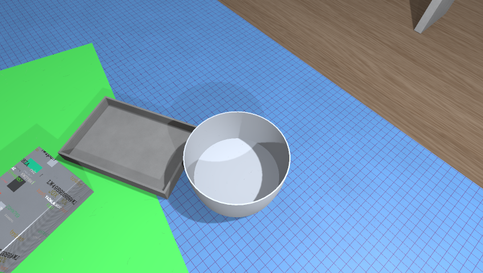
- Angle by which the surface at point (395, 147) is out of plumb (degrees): 90
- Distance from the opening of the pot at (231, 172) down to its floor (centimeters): 6
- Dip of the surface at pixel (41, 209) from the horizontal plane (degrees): 1
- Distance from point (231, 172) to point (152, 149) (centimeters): 12
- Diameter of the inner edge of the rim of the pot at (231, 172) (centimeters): 13
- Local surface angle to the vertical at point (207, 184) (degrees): 90
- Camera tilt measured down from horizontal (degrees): 57
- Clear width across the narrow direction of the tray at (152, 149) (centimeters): 11
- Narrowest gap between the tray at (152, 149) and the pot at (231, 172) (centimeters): 1
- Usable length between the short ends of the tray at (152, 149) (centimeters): 16
